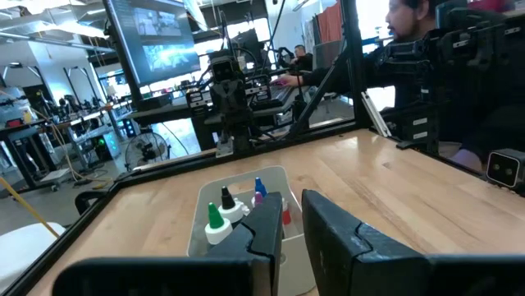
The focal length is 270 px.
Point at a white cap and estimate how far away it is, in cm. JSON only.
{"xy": [216, 234], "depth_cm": 27.2}
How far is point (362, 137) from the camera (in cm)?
70.6
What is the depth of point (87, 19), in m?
4.570
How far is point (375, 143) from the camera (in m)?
0.651
